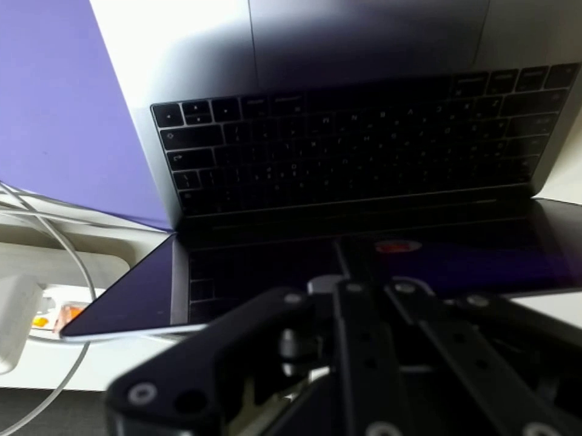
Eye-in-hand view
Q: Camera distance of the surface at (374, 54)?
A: 10.8 inches
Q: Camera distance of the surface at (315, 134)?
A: 12.3 inches
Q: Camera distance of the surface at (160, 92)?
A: 11.0 inches
